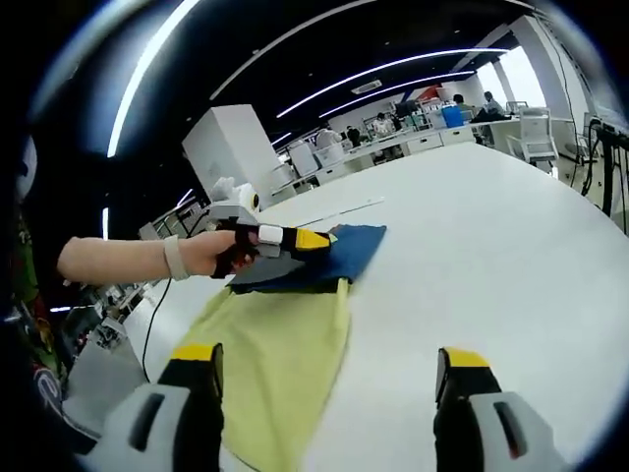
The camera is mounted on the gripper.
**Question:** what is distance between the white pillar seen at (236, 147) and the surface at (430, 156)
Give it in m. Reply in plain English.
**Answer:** 2.794 meters or so.

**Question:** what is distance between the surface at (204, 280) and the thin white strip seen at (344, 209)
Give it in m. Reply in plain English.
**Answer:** 0.510 meters or so.

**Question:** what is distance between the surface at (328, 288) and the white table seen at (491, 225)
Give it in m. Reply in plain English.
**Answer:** 0.250 meters or so.

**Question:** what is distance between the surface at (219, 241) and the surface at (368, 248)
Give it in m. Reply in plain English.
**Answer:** 0.215 meters or so.

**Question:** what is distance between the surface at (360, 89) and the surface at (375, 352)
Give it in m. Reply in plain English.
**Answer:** 6.633 meters or so.

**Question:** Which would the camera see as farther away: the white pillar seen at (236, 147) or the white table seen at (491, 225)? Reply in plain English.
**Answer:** The white pillar is the farther one.

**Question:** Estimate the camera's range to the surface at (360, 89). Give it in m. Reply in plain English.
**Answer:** 4.636 meters.

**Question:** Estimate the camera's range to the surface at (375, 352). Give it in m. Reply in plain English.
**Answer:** Around 0.163 meters.

